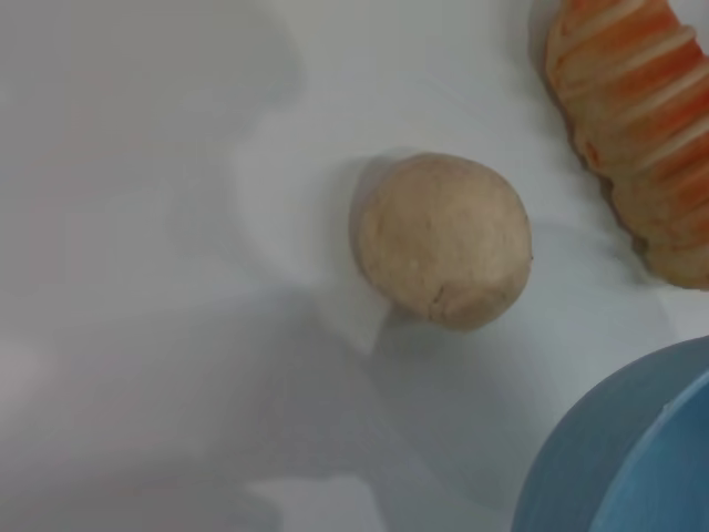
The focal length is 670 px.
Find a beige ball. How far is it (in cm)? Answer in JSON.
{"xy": [442, 237], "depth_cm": 21.7}
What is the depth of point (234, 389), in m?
0.229
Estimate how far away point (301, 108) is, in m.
0.250
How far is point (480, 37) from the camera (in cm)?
28.0
